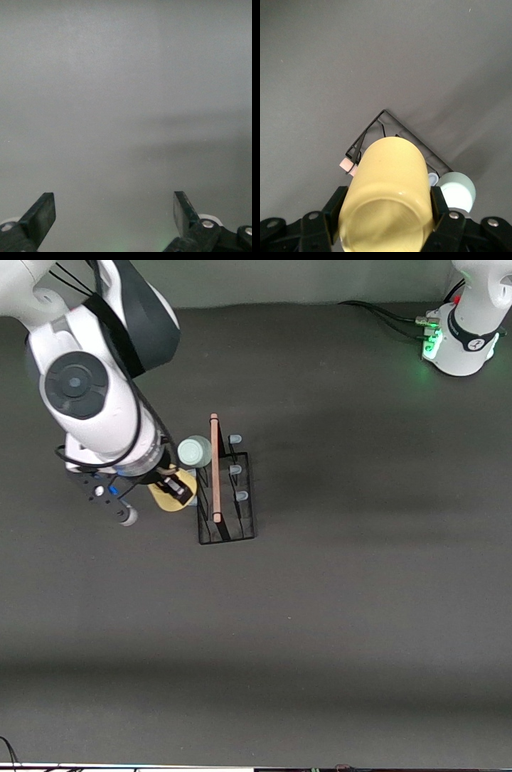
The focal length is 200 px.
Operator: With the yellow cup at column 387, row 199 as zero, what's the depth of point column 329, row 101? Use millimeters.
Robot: 305
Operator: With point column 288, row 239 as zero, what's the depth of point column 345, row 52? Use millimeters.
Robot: 300
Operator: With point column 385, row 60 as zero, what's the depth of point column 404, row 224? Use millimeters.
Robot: -283
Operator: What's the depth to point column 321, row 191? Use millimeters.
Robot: 482
